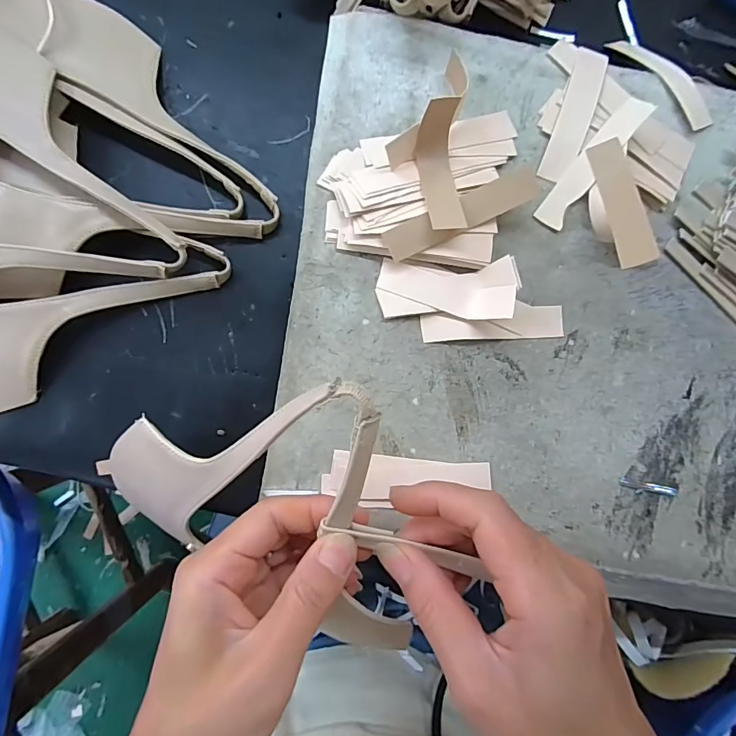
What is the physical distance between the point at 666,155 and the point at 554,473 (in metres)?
0.203

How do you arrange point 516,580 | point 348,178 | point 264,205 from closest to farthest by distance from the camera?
point 516,580
point 348,178
point 264,205

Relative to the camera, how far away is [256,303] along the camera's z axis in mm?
275

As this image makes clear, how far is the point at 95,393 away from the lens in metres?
0.262

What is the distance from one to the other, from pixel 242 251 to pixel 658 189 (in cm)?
25.1

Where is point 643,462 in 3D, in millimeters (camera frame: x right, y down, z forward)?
(159, 55, 260)

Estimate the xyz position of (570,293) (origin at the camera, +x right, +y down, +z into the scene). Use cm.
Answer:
(11.9, -4.4, 26.4)

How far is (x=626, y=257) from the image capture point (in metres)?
0.231

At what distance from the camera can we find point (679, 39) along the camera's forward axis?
30.6 centimetres

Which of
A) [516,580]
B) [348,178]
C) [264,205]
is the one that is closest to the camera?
[516,580]

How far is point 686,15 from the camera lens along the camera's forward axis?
310 mm

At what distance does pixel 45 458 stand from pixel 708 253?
1.318 ft

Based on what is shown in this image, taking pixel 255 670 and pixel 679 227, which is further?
pixel 679 227

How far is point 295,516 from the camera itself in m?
0.190

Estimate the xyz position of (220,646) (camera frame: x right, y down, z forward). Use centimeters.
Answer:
(-5.4, 10.2, 16.5)

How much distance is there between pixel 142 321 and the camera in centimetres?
26.8

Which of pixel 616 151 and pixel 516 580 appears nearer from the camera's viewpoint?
pixel 516 580

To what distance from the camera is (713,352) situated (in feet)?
0.881

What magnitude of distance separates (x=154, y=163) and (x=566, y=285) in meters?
0.261

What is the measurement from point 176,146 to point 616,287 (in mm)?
272

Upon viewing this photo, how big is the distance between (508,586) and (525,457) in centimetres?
11.4

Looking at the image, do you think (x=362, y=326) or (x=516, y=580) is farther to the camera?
(x=362, y=326)

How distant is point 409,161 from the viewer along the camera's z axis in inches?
9.87
